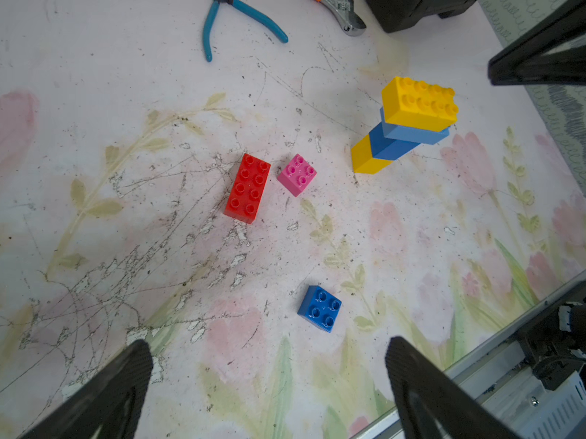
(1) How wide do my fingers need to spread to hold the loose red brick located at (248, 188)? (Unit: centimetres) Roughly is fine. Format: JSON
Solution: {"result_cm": 3}
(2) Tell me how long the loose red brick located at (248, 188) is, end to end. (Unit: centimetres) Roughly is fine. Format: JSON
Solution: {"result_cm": 7}
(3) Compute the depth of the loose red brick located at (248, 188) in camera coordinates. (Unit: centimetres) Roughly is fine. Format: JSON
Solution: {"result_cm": 26}
